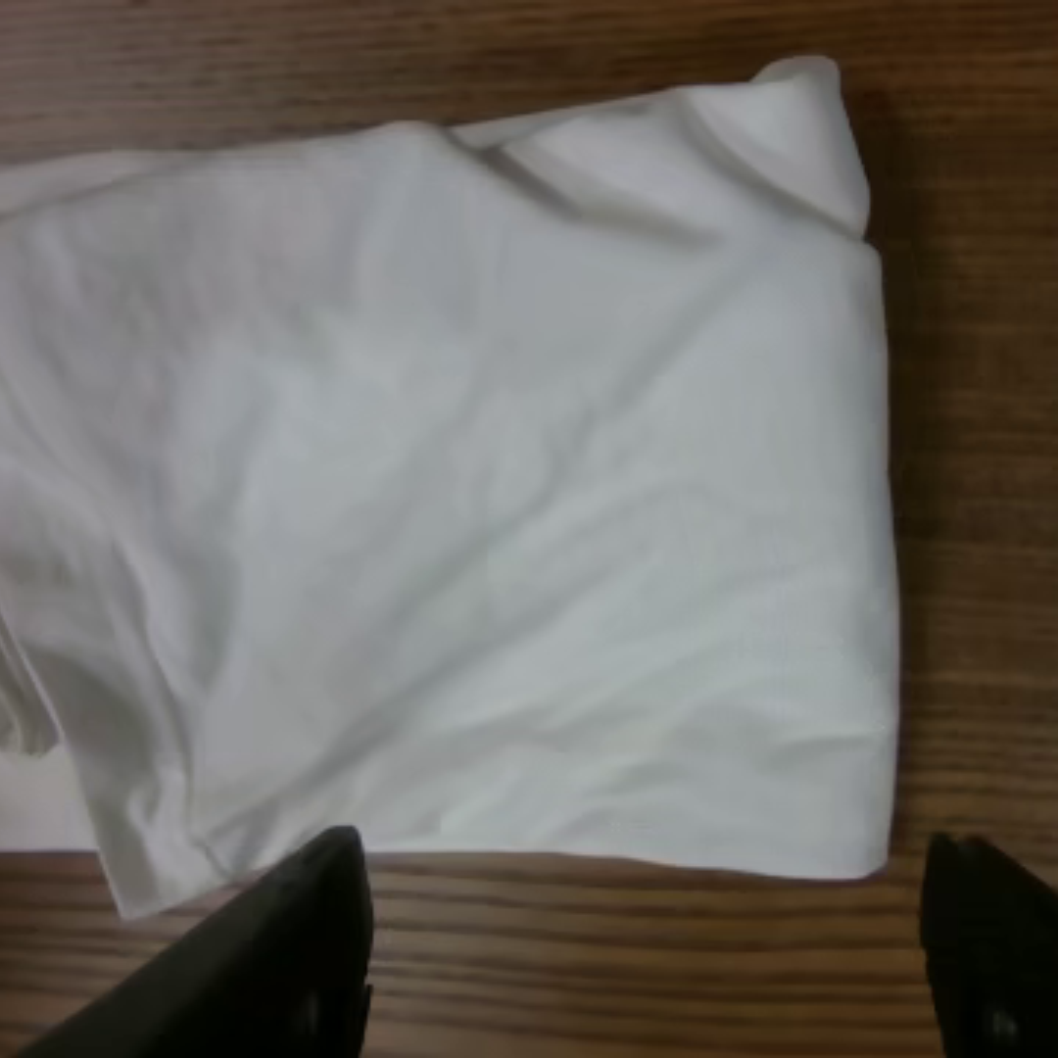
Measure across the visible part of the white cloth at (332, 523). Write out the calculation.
True size ~ 16.8 cm
Endpoints: (291, 144), (368, 845)
Apparent size = sqrt((368 - 291)**2 + (845 - 144)**2) = 705 px
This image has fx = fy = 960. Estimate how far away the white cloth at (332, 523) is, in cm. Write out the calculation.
Depth = focal length * true size / apparent size = 960 * 16.8 / 705 = 22.9 cm
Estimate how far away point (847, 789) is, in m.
0.219
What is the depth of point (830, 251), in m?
0.187
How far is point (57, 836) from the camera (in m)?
0.259
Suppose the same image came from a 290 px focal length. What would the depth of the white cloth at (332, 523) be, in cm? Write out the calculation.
Depth = focal length * true size / apparent size = 290 * 16.8 / 705 = 6.9 cm
